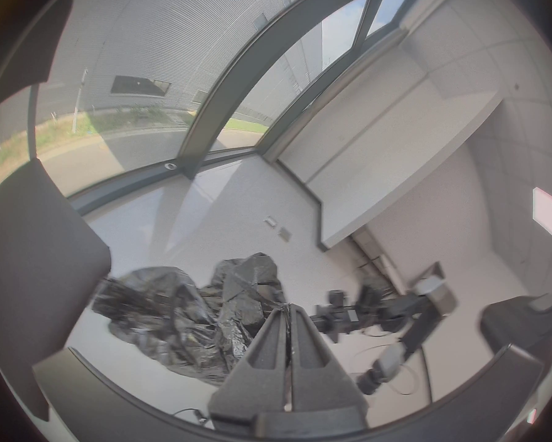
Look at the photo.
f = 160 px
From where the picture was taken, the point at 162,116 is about 2.0 ft away.
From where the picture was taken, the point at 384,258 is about 6.7 ft away.
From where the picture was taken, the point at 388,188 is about 4.4 ft away.
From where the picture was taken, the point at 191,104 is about 2.3 ft away.
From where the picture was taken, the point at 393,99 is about 5.4 ft away.
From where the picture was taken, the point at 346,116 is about 6.6 ft away.
